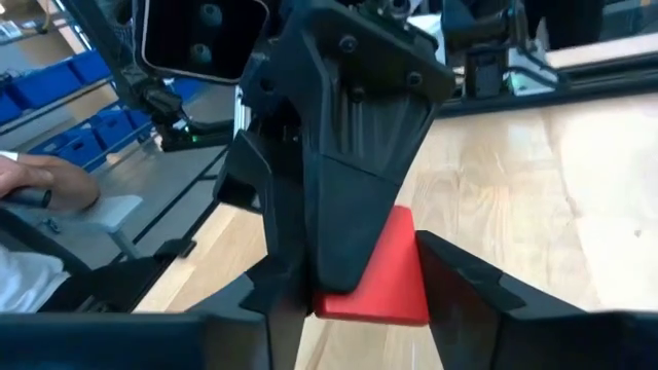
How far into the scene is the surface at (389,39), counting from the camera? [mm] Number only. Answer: 101
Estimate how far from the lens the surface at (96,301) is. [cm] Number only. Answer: 34.3
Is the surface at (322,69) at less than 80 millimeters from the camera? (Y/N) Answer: N
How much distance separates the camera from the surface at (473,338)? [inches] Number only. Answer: 2.7
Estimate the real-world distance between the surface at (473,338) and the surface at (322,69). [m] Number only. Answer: 0.080
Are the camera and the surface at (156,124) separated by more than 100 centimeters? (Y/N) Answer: N
